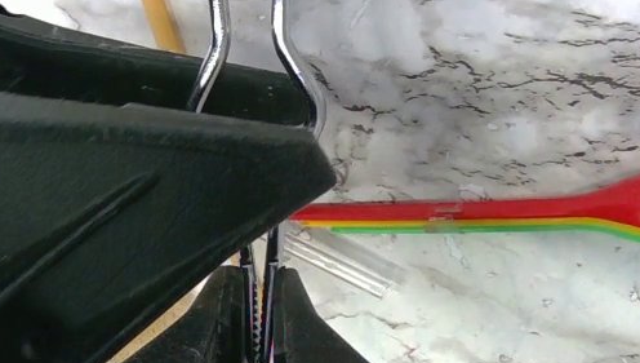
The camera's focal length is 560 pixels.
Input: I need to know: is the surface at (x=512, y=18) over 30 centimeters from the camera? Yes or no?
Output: No.
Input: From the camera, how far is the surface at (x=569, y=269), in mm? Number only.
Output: 158
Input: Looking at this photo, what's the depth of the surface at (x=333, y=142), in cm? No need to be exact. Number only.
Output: 19
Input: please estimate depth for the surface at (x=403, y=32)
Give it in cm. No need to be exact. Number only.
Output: 16
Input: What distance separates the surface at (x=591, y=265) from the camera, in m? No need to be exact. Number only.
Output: 0.15
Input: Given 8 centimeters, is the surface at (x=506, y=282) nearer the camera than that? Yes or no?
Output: No.
